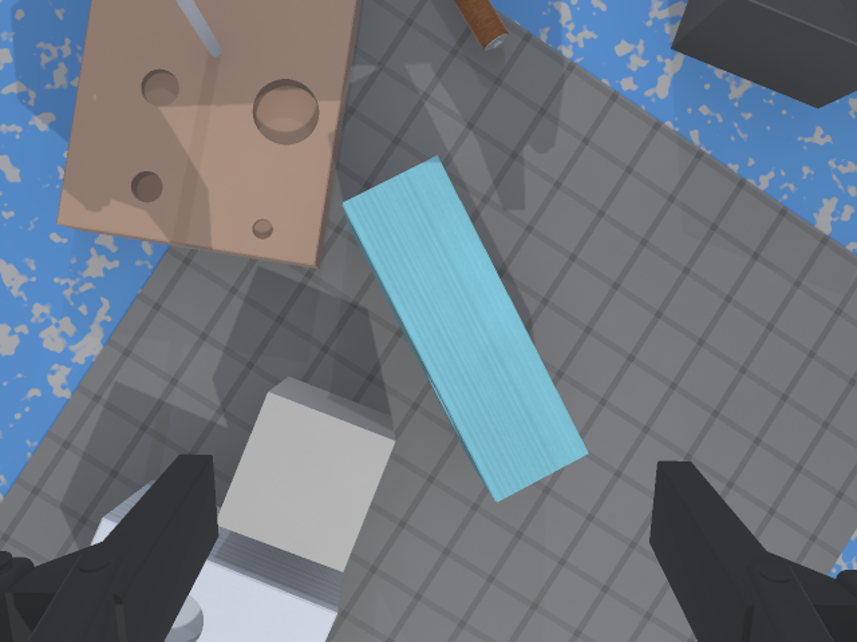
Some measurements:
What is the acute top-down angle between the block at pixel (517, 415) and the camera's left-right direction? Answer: About 63 deg.
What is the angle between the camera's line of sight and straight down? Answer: About 4 deg.
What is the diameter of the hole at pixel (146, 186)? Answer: About 1.0 cm.
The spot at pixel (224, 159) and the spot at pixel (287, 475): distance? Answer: About 10.2 cm.
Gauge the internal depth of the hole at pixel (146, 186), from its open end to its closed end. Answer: About 0.6 cm.
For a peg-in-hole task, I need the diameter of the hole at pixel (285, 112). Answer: About 2.1 cm.
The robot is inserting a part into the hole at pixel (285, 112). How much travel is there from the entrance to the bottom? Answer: About 0.7 cm.
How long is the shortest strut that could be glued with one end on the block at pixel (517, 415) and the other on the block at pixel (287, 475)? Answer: About 1.7 cm.
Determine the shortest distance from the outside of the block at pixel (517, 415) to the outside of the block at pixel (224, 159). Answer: About 0.8 cm.
